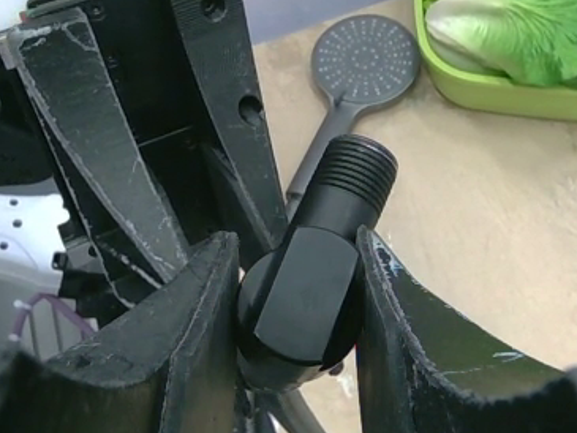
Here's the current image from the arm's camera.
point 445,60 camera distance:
602 millimeters.
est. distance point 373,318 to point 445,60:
556 millimeters.
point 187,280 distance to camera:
109 millimeters.
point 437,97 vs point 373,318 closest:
Point 373,318.
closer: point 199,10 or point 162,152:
Point 199,10.
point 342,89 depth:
656 millimeters.
